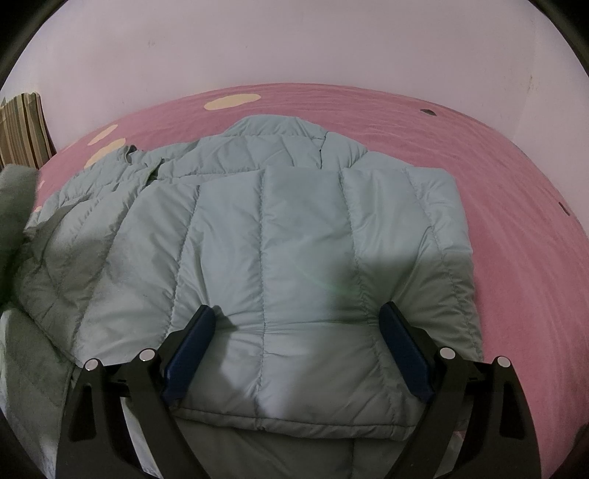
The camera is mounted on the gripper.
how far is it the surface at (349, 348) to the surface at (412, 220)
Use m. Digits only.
0.088
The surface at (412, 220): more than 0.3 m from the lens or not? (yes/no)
no
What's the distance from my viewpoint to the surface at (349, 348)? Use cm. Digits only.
9.6
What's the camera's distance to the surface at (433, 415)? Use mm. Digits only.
38
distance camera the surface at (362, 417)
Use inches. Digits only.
2.8
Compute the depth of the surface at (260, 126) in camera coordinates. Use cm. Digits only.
21.0
